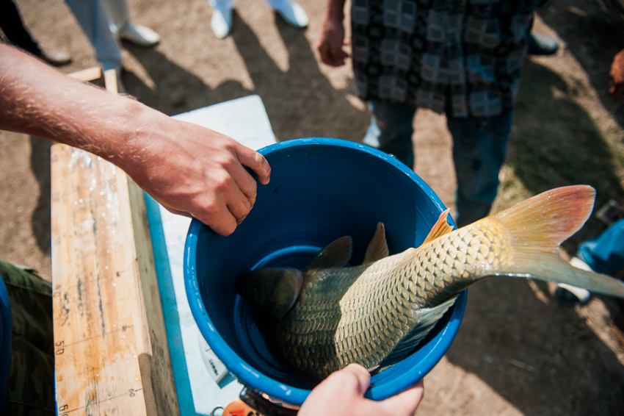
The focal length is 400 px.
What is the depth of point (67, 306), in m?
0.835
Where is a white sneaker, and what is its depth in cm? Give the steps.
Location: (139, 35)
Edges: (119, 30), (159, 40)
Size in pixels = √((159 - 119)² + (40 - 30)²) = 41 px
Actual size ≈ 20.0 cm
Depth = focal length × actual size / size in pixels = 400 × 20.0 / 41 = 195.1 cm
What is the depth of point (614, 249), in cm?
126.6
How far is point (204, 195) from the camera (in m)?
0.671
